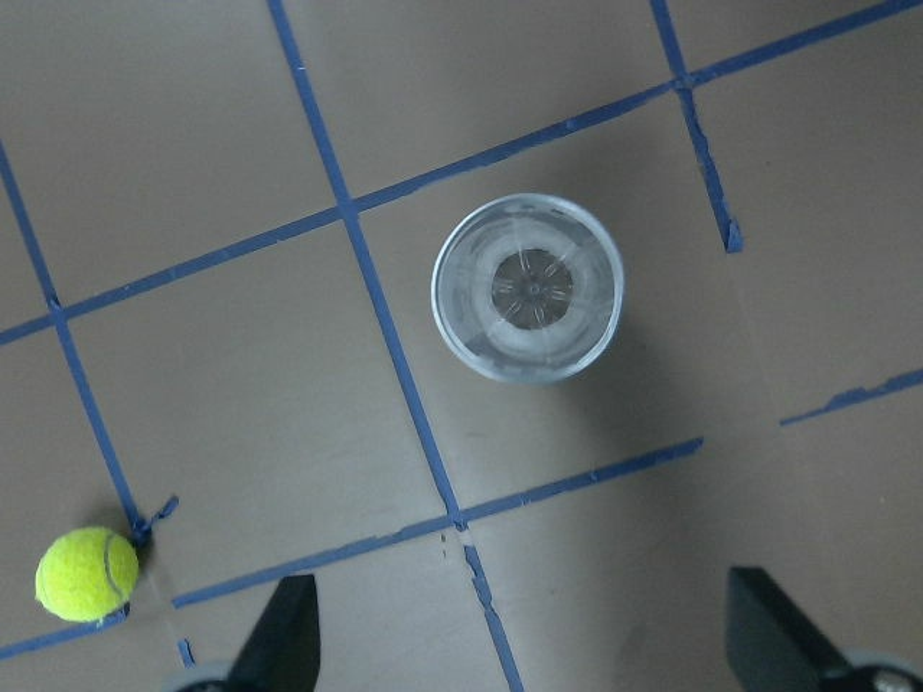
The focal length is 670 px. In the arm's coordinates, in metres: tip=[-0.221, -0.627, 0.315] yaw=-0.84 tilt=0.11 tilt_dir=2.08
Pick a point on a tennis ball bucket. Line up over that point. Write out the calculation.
Tennis ball bucket: at (527, 274)
Where the gripper would land: (530, 391)
Gap right in the picture ≈ -0.003 m
Gap up in the picture ≈ 0.083 m
Picture right, in the arm's axes = (cos(yaw), sin(yaw)) = (cos(-0.84), sin(-0.84)) = (0.667, -0.745)
Picture up, in the arm's axes = (-sin(yaw), cos(yaw)) = (0.745, 0.667)
Move = gap right × picture right + gap up × picture up = -0.003 × (0.667, -0.745) + 0.083 × (0.745, 0.667) = (0.060, 0.058) m
New position = tip + move = (-0.221, -0.627) + (0.060, 0.058) = (-0.161, -0.569) m
Length of the move = √(0.060² + 0.058²) = 0.083 m
Lined up before the move (within 0.02 m)? 0.083 ≥ 0.02, so no
